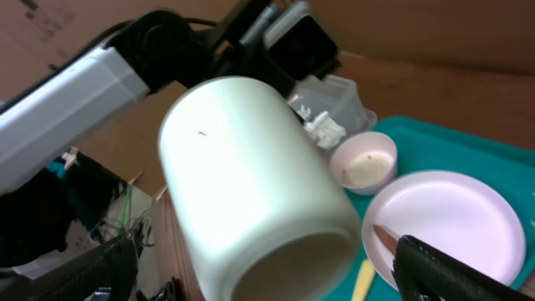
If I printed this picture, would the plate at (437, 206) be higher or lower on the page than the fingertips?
higher
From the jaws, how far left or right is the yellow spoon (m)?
right 0.147m
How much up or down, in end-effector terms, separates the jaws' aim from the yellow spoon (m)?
down 0.256m
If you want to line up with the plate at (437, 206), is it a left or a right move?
right
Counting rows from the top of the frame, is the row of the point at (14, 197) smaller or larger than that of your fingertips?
smaller
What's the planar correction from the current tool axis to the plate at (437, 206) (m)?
right 0.251m; down 0.168m
